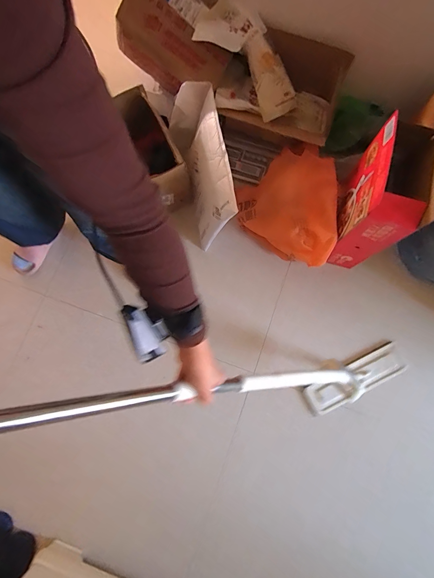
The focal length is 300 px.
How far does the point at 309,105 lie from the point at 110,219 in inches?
39.77

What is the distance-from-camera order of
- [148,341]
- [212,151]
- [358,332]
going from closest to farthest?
[148,341], [212,151], [358,332]

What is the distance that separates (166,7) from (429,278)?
1124 mm

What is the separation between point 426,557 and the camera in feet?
2.73

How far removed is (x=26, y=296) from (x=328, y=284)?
3.630 feet

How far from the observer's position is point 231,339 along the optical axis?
1.03 m

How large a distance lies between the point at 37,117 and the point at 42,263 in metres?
1.02

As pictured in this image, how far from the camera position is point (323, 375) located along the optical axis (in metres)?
0.74

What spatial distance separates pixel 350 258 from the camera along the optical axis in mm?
970

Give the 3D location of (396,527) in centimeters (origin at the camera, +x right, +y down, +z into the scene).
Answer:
(52.7, 70.1, 88.4)

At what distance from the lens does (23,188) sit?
2.314 feet

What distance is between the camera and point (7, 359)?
1.01 meters

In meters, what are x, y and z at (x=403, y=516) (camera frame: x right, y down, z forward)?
(0.546, 0.666, 0.879)

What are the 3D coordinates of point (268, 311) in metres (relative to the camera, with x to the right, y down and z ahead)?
(0.184, 0.079, 1.069)

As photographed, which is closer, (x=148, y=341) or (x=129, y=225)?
(x=129, y=225)

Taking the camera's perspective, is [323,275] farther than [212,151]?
Yes

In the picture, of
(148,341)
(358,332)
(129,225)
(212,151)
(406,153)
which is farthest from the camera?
(358,332)

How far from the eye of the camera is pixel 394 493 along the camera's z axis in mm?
904

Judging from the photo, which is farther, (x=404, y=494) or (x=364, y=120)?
(x=364, y=120)

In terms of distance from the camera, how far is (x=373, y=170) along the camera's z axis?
2.499 feet

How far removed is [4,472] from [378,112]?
172.2 cm

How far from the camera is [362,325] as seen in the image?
1022 mm

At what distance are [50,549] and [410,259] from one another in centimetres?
141.8
